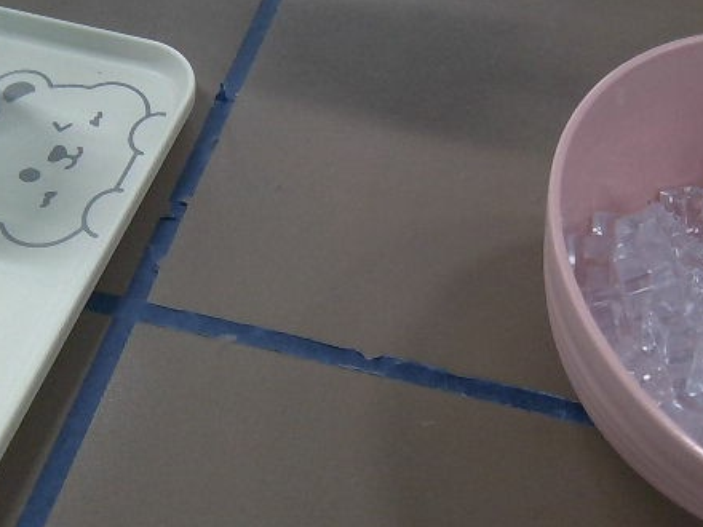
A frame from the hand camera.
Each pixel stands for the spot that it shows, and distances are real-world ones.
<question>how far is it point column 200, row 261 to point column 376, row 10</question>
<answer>About 191 millimeters.</answer>
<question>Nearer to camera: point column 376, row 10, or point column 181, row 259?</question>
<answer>Point column 181, row 259.</answer>
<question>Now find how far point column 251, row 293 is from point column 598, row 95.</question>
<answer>About 161 millimeters.</answer>
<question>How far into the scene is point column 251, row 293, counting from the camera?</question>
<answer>About 324 millimeters.</answer>
